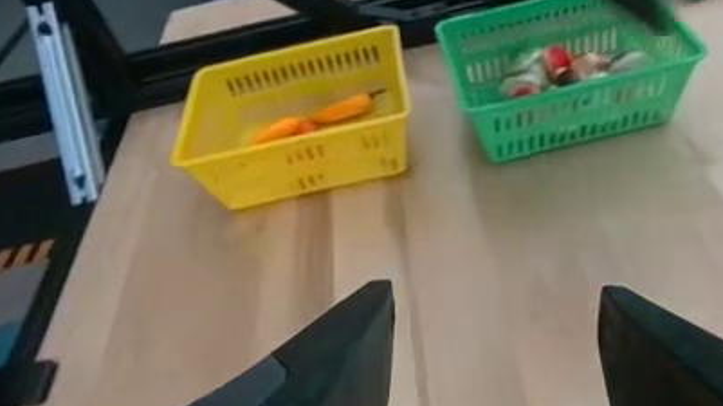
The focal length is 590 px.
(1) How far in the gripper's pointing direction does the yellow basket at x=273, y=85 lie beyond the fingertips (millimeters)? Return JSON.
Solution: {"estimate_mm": 352}
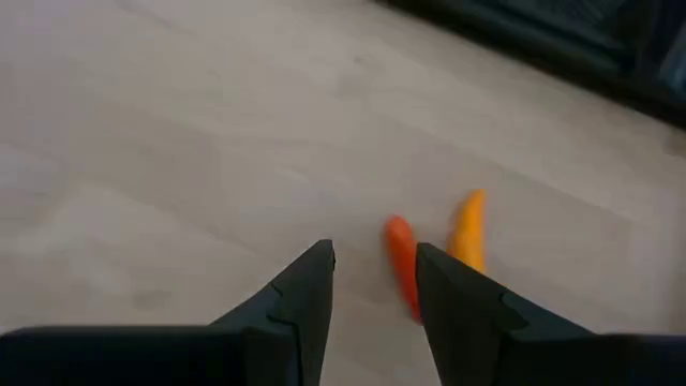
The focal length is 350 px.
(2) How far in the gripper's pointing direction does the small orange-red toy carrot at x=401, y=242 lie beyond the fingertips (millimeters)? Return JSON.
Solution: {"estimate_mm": 58}
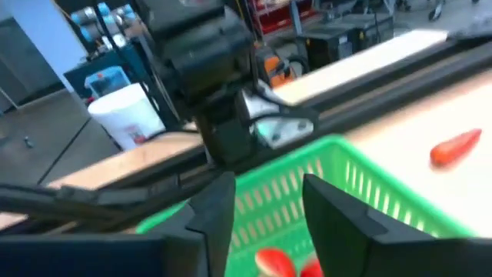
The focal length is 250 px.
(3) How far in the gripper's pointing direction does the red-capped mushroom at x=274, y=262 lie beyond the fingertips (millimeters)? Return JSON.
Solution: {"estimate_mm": 15}
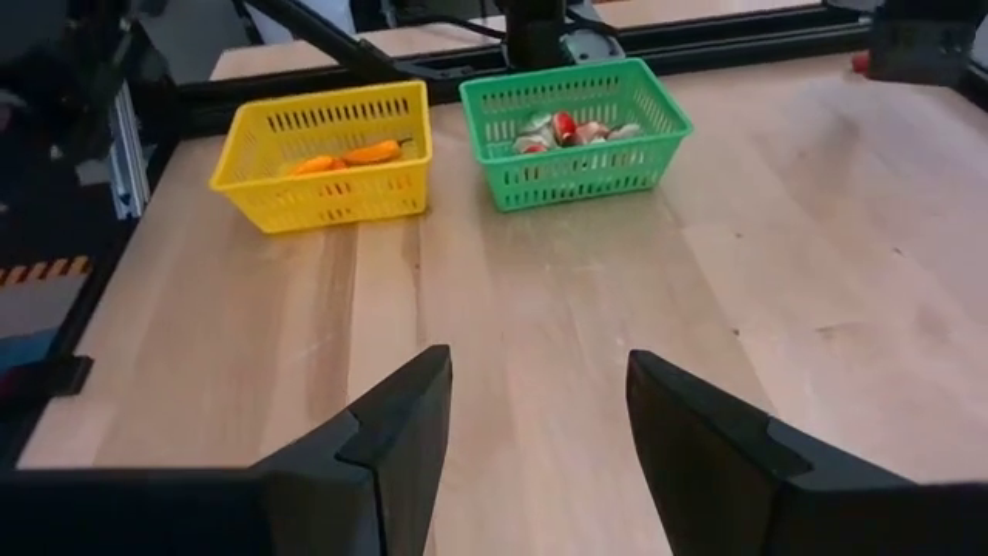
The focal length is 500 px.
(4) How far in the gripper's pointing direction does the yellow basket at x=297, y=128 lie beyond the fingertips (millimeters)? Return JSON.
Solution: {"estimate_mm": 342}
